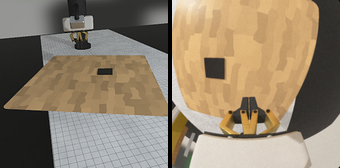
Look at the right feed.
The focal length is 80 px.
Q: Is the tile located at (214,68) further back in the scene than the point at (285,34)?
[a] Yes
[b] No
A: [a]
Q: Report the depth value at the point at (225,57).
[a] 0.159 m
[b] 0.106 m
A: [a]
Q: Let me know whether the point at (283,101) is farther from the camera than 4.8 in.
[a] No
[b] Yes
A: [b]
